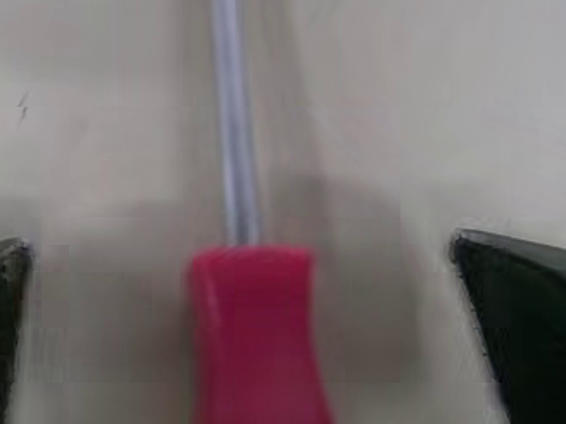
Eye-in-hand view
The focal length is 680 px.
Question: What depth does the camera see the spot at (x=475, y=299) at, in millimeters? Roughly is fine. Reply in plain English.
Answer: Close to 100 millimetres.

Question: Range to the spot at (x=214, y=157), in millimeters? Roughly is fine. Reply in plain English.
Answer: Depth: 116 millimetres.

Question: Estimate the camera's range to the spot at (x=169, y=140). Answer in millimeters. Roughly is fine. Reply in plain English.
Answer: Maybe 115 millimetres.

